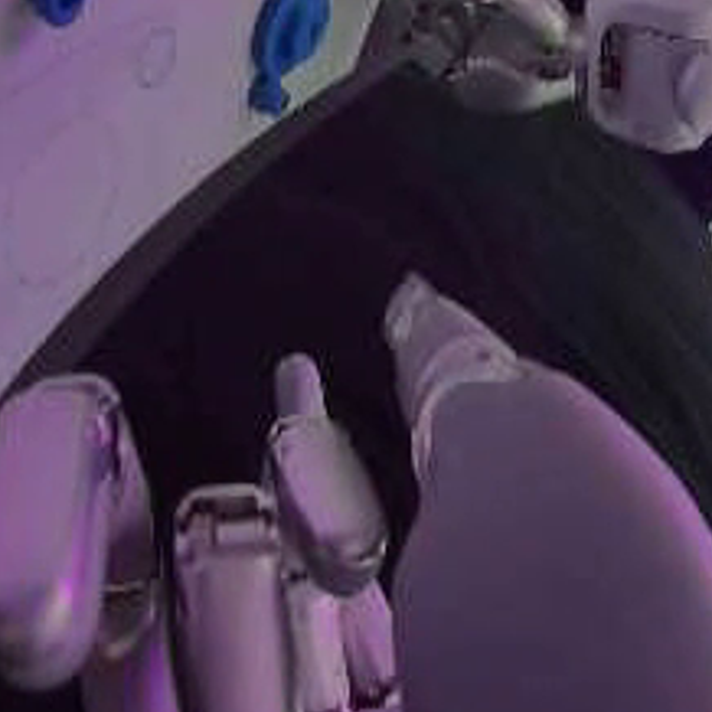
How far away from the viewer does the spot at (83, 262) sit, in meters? 0.205 meters
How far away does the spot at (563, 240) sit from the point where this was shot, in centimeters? 116.5 centimeters
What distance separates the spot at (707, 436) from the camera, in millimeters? 1150 millimeters
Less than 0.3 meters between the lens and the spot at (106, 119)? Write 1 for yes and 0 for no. 1
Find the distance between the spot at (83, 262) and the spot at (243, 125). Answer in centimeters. 13.2 centimeters
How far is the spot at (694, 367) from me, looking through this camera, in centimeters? 130.3 centimeters
